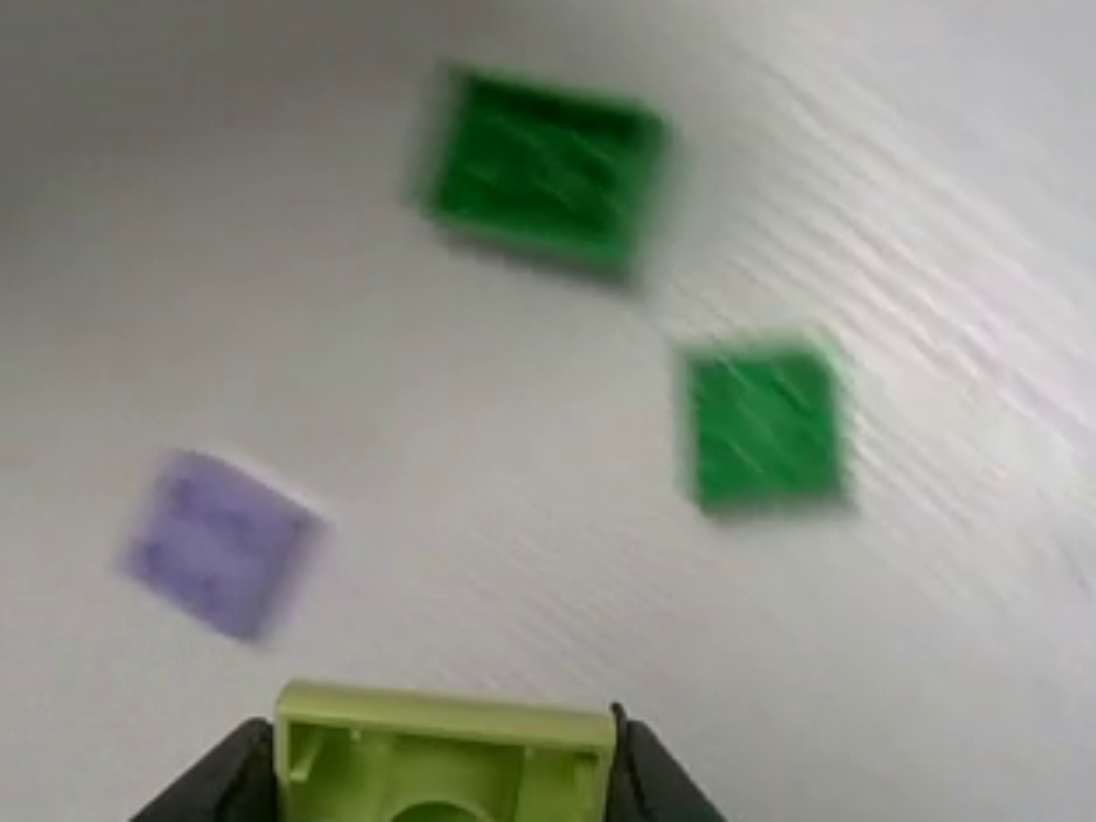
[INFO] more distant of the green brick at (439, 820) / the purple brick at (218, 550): purple brick
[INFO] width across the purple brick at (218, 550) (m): 0.035
